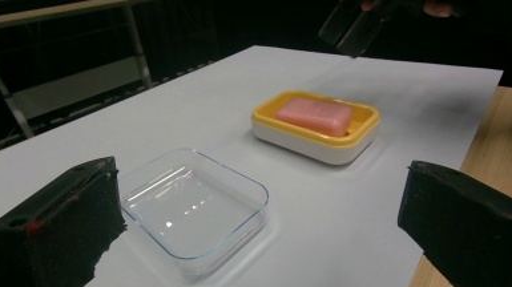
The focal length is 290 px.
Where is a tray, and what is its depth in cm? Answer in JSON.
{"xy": [193, 206], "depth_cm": 27.5}
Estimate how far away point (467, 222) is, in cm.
6.8
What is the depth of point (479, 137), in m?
0.323
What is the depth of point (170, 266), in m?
0.223
